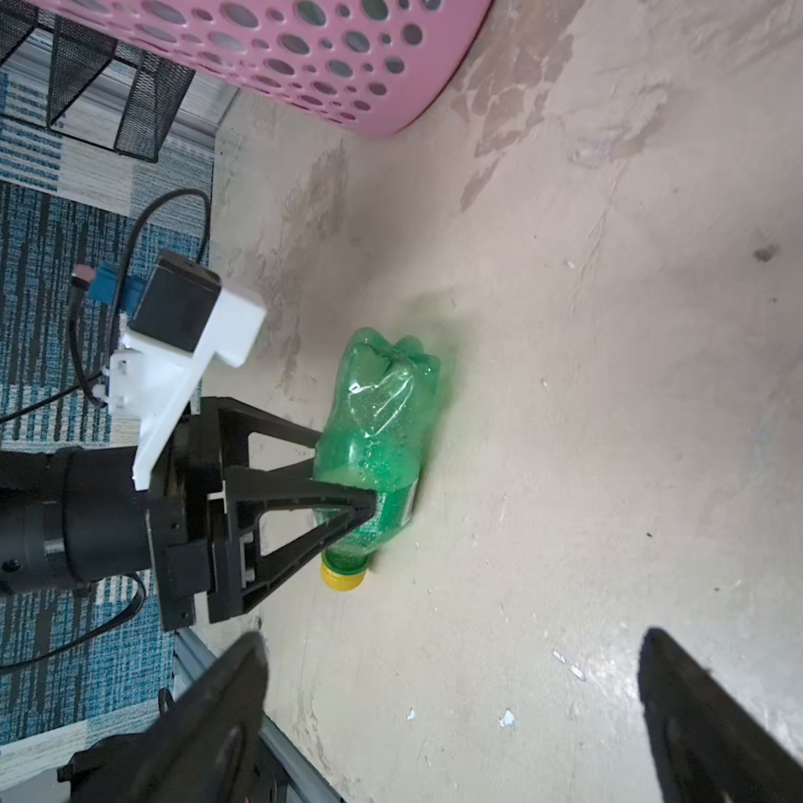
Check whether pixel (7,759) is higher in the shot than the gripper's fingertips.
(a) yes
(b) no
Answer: (b) no
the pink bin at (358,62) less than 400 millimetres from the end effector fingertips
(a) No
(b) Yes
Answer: (b) Yes
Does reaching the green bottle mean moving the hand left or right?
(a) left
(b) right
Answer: (a) left
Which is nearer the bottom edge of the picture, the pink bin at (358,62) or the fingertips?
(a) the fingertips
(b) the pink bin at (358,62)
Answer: (a) the fingertips
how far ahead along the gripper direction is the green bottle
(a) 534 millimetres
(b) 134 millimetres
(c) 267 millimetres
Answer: (b) 134 millimetres
